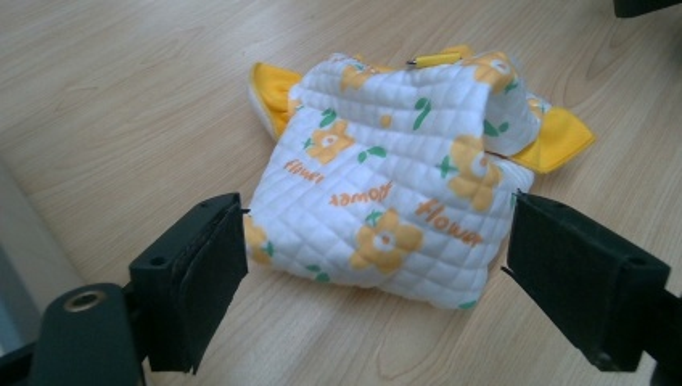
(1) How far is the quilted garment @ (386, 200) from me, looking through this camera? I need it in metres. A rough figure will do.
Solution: Roughly 0.15m.
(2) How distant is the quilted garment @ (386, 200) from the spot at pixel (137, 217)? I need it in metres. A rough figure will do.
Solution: Roughly 0.15m.
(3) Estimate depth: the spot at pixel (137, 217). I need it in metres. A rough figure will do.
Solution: Roughly 0.21m.
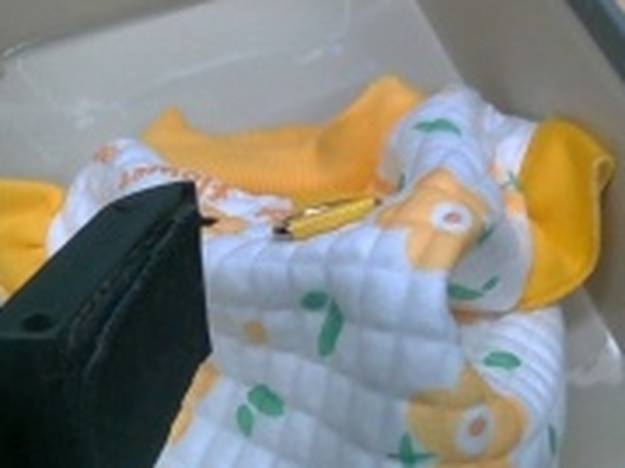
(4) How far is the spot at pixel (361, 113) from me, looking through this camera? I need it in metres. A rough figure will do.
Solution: Roughly 0.22m.
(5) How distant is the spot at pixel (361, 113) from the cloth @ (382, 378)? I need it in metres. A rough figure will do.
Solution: Roughly 0.10m.
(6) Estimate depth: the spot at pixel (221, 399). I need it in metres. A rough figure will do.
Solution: Roughly 0.19m.
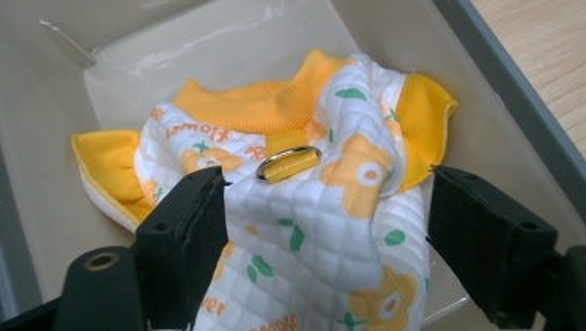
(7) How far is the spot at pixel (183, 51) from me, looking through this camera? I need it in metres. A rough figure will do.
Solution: Roughly 0.23m.
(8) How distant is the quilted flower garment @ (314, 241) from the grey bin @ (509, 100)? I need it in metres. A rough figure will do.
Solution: Roughly 0.09m.
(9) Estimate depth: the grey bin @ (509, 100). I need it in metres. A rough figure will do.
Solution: Roughly 0.13m.
